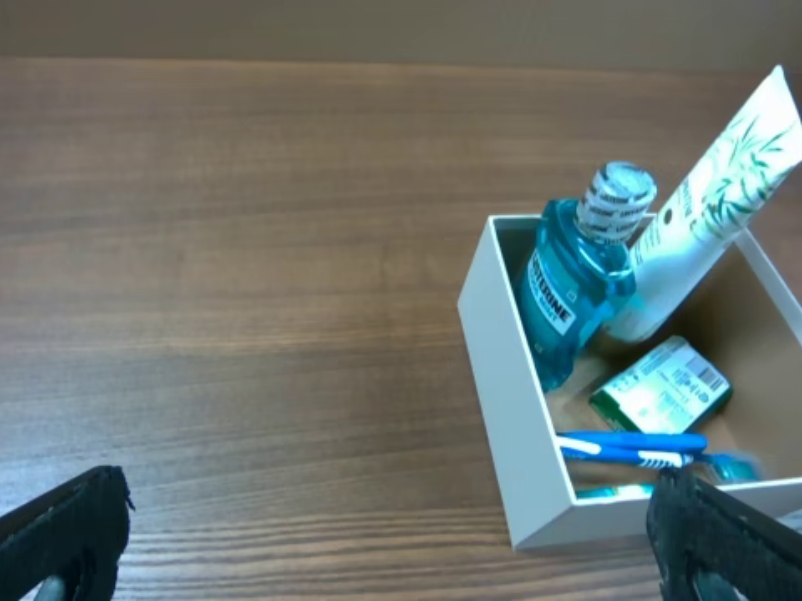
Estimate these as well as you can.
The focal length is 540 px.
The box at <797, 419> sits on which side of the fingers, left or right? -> Right
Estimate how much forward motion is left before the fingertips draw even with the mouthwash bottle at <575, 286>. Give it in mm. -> 208 mm
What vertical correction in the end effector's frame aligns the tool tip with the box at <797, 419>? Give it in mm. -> 141 mm down
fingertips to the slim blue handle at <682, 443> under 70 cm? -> Yes
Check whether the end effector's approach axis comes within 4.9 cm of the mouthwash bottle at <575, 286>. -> No
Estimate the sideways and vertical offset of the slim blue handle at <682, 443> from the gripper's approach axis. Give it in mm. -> 182 mm right / 156 mm down
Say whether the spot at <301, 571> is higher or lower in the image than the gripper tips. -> Lower
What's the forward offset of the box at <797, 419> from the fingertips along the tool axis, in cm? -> 19.8 cm
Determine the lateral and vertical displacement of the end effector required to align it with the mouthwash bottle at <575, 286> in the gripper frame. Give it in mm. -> 104 mm right / 54 mm down
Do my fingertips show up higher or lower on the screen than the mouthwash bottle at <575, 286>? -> Lower
